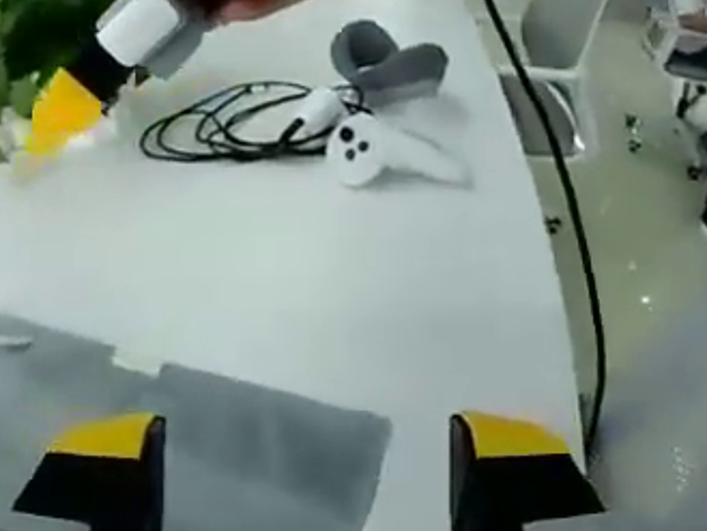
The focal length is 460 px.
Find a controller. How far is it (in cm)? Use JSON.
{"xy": [368, 149], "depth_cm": 41.1}
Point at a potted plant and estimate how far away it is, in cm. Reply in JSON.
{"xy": [33, 16], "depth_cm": 41.7}
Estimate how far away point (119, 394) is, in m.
0.252
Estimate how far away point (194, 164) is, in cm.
49.2
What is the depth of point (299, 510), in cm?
19.0
